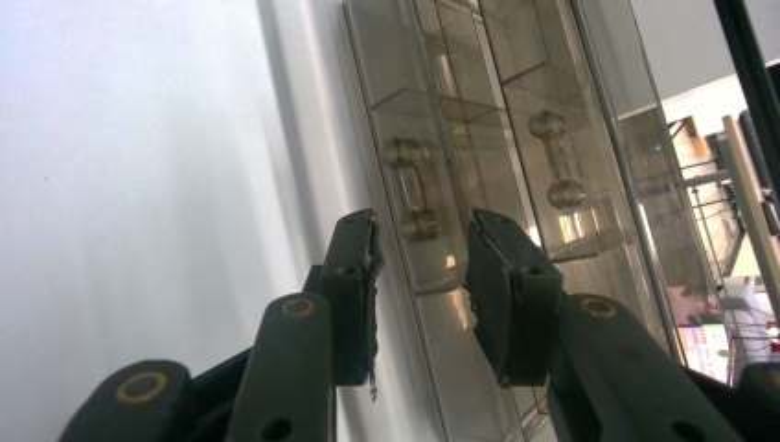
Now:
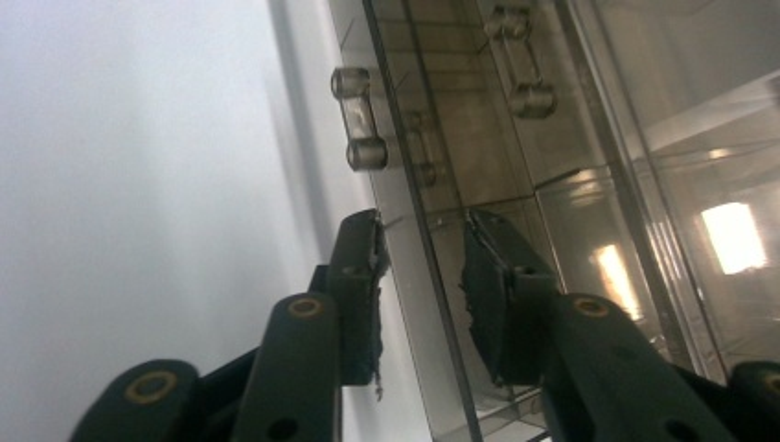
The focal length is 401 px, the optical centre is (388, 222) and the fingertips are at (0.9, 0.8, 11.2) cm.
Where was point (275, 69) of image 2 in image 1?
[271, 106]
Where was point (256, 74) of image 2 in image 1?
[253, 109]
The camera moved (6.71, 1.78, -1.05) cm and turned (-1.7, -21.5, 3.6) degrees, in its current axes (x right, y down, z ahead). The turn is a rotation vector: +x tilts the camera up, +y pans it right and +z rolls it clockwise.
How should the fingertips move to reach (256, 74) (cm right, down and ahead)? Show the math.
In image 1: (253, 109)
Lens distortion: small
Without the rotation = (253, 109) rotated by (1.7, 21.5, -3.6) degrees = (401, 106)
Shift in x = 401 − 256 = 145 px
Pixels from centre = 401 − 388 = 13 px
Depth = (focal length × move right − pixels from centre × move ahead) / shift = (401 × 6.71 − 13 × (-1.05)) / 145 = (2690.71 − (-13.65)) / 145 = 2704.36 / 145 = 18.7 cm
Right of the camera = (x − centre x) × depth / focal length = (256 − 388) × 18.7 / 401 = -6.2 cm
Down from the camera = (y − centre y) × depth / focal length = (74 − 222) × 18.7 / 401 = -6.9 cm
Offset = (right, down, depth) − fingertips = (-6.2, -6.9, 18.7) − (0.9, 0.8, 11.2) = (-7.1, -7.7, 7.5) cm
Between the fingers? no
